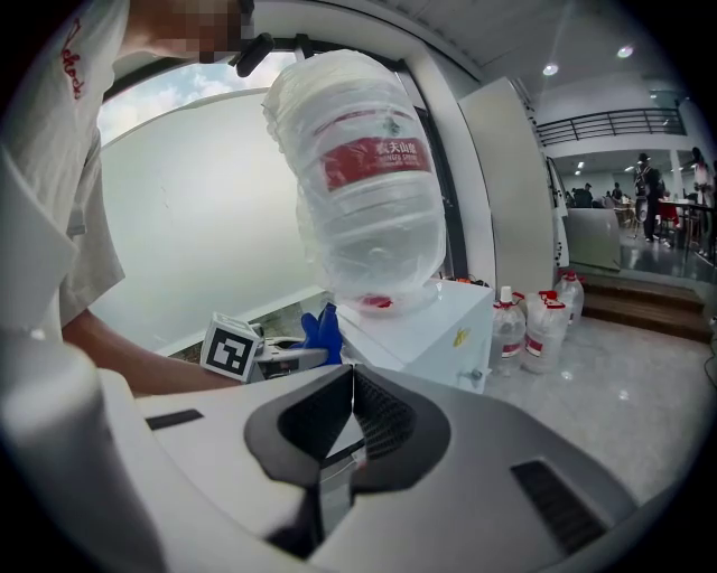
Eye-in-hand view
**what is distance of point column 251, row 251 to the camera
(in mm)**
About 692mm.

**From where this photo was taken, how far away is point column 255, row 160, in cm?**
About 62.7cm.

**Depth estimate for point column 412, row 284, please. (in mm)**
About 262mm.

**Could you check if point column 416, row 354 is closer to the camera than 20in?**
Yes.

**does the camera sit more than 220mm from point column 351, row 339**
Yes.

